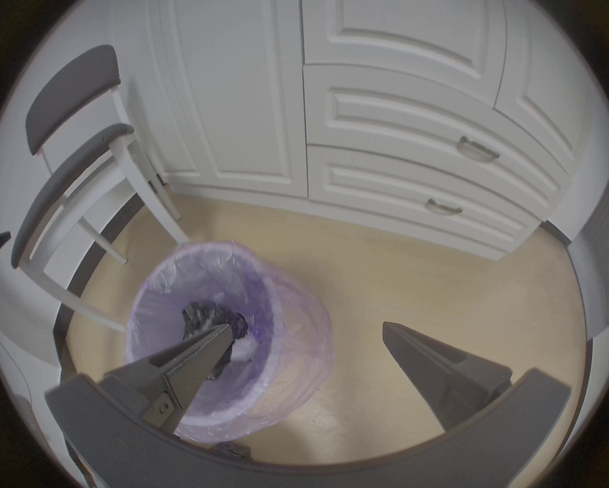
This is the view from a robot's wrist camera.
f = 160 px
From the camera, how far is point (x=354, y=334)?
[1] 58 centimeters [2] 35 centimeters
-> 2
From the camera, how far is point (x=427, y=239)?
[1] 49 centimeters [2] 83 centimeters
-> 1
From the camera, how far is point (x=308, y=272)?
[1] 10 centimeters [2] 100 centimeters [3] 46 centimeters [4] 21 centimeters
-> 3
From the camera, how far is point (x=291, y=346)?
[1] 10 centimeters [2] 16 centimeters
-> 2
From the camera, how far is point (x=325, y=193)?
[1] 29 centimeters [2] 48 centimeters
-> 2
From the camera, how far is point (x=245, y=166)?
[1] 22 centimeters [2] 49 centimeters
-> 2
